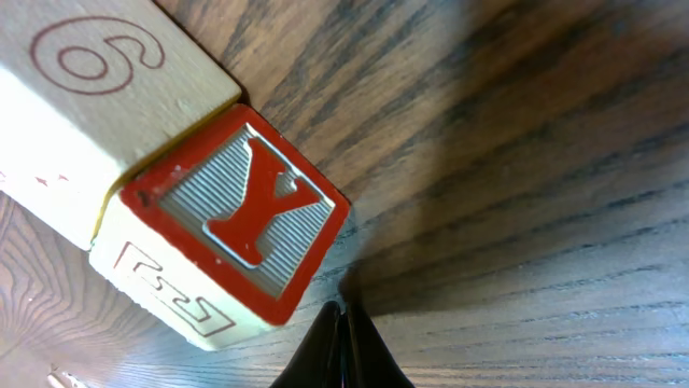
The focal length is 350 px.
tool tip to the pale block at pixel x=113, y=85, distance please The gap is 7.5 centimeters.
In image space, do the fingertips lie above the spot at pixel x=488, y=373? Yes.
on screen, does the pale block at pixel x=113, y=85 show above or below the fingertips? In the picture, the pale block at pixel x=113, y=85 is above the fingertips.
